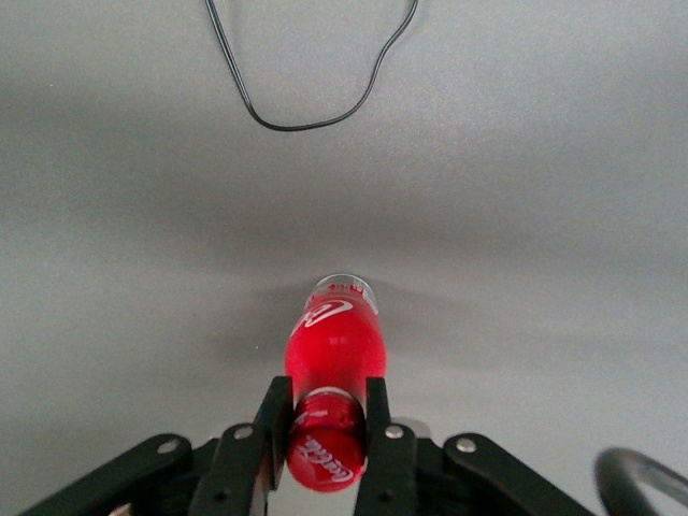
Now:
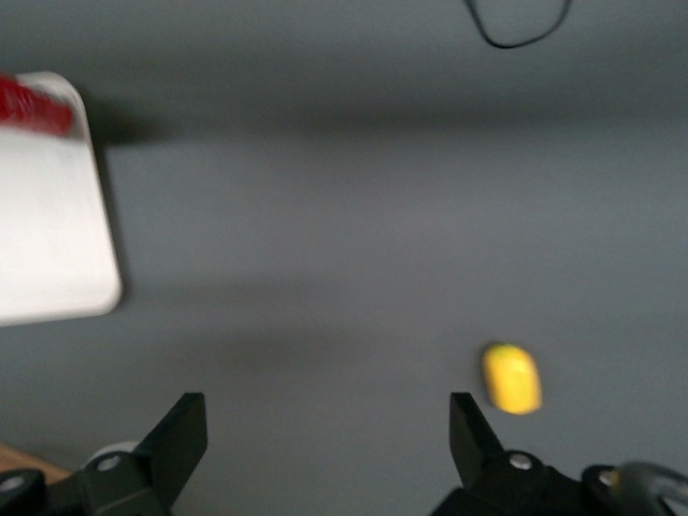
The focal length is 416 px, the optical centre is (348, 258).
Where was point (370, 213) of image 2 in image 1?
[72, 348]
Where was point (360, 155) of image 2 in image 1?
[58, 263]
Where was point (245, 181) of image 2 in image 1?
out of view
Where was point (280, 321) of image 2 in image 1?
out of view
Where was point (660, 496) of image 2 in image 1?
on the gripper
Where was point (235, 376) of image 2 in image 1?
out of view
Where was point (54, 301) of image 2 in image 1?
out of view
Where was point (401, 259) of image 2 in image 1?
[118, 417]
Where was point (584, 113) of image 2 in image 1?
[394, 239]
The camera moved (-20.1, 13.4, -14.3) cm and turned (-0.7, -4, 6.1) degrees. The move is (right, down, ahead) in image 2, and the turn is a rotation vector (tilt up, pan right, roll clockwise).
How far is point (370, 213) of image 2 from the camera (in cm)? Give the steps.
In image 1: (72, 348)
Lens distortion: small
Without the rotation = (72, 348) rotated by (0.7, 4, -6.1) degrees = (123, 365)
Shift in x = 123 − 370 = -247 px
Pixels from centre = 123 − 348 = -225 px
Depth = (focal length × move right − pixels from centre × move ahead) ÷ shift = (416 × (-20.1) − (-225) × (-14.3)) ÷ (-247) = (-8361.6 − 3217.5) ÷ (-247) = -11579.1 ÷ (-247) = 46.9 cm
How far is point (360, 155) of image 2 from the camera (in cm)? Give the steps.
In image 1: (58, 263)
Lens distortion: small
Without the rotation = (58, 263) rotated by (0.7, 4, -6.1) degrees = (101, 286)
Shift in x = 101 − 360 = -259 px
Pixels from centre = 101 − 348 = -247 px
Depth = (focal length × move right − pixels from centre × move ahead) ÷ shift = (416 × (-20.1) − (-247) × (-14.3)) ÷ (-259) = (-8361.6 − 3532.1) ÷ (-259) = -11893.7 ÷ (-259) = 45.9 cm
